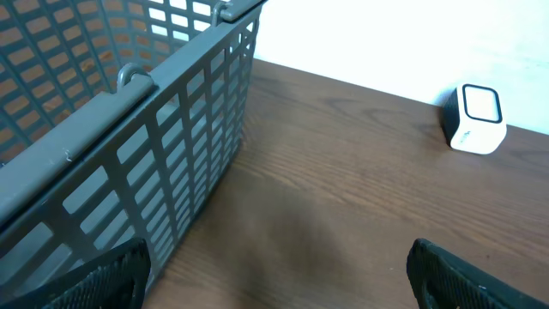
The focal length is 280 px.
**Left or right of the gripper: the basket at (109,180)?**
Left, I think.

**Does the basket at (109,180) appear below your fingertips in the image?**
No.

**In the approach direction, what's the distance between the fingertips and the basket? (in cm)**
The basket: 5.8 cm.

